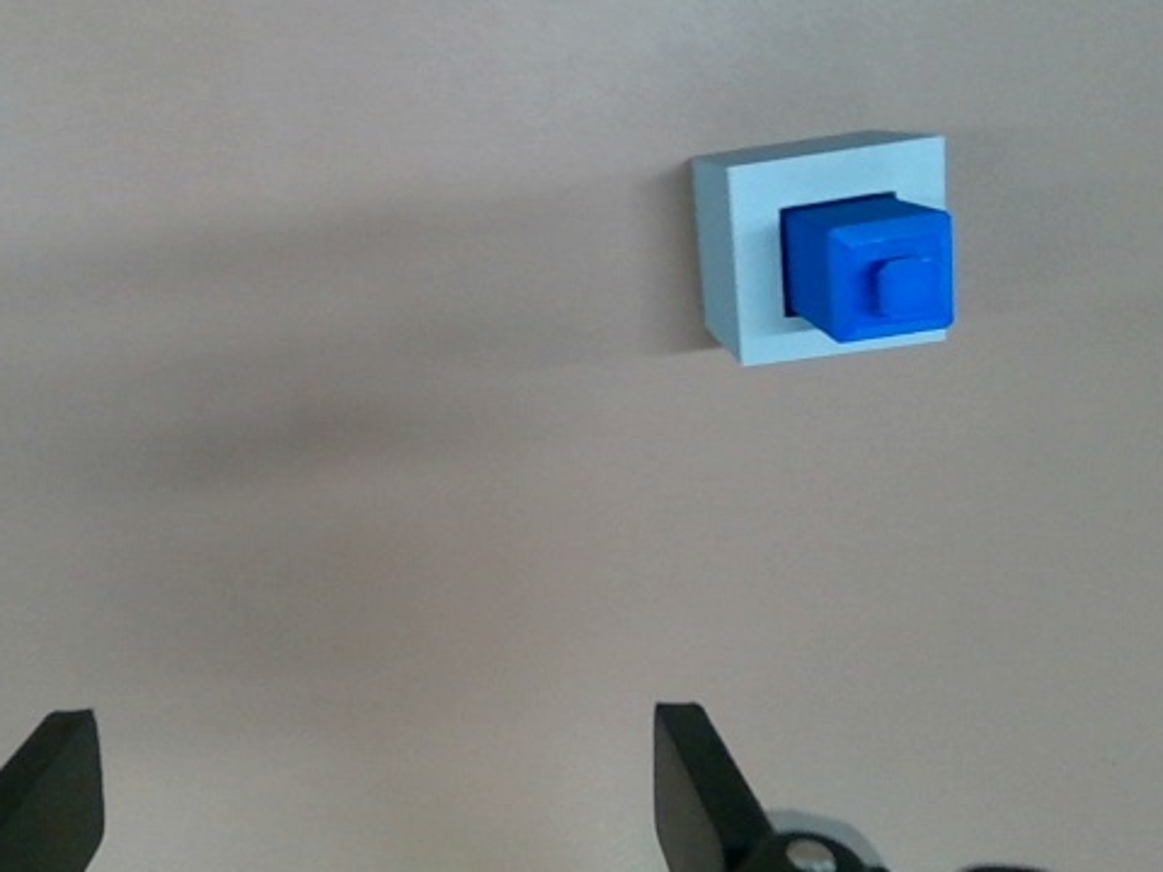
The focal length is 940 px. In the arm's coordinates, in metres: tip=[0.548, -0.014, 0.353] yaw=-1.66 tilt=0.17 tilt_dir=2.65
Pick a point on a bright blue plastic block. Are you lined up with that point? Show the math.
Bright blue plastic block: at (866, 262)
Spot straight below the gripper: (472, 290)
Error right in the image: about 0.155 m
Error up in the image: about 0.034 m
Image right, in the arm's axes = (cos(yaw), sin(yaw)) = (cos(-1.66), sin(-1.66)) = (-0.089, -0.996)
Image up, in the arm's axes = (-sin(yaw), cos(yaw)) = (0.996, -0.089)
Move = error right * image right + error up * image up = 0.155 * (-0.089, -0.996) + 0.034 * (0.996, -0.089) = (0.020, -0.157) m
New position = tip + move = (0.548, -0.014) + (0.020, -0.157) = (0.568, -0.171) m
Length of the move = sqrt(0.020^2 + (-0.157)^2) = 0.158 m
Lined up (within 0.02 m)? 0.158 >= 0.02, so no
